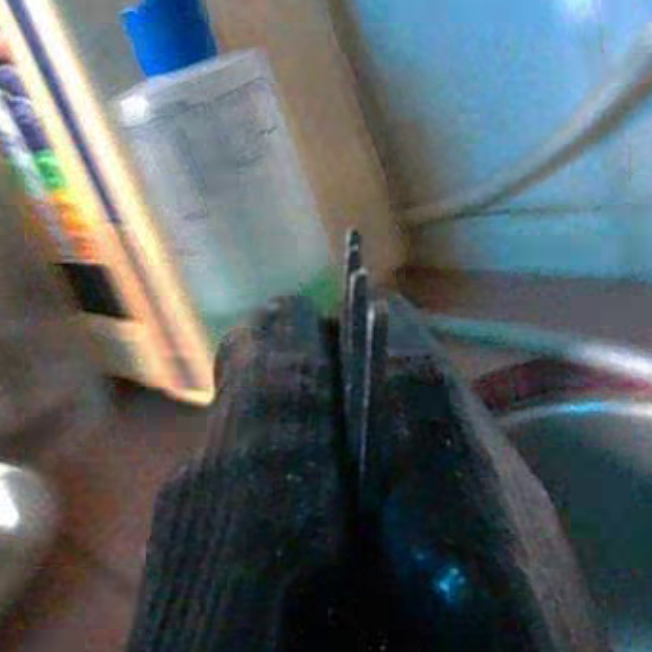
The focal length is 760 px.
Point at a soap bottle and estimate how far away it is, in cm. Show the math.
Location: (205, 129)
Opposite edges: (137, 170), (283, 117)
Size in pixels = √((283 - 137)² + (170 - 117)²) = 155 px
Actual size ≈ 6.1 cm
Distance from the camera = focal length × actual size / size in pixels = 760 × 6.1 / 155 = 29.9 cm
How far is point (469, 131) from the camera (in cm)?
41.4
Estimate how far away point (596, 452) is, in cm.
32.3
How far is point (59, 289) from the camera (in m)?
0.43
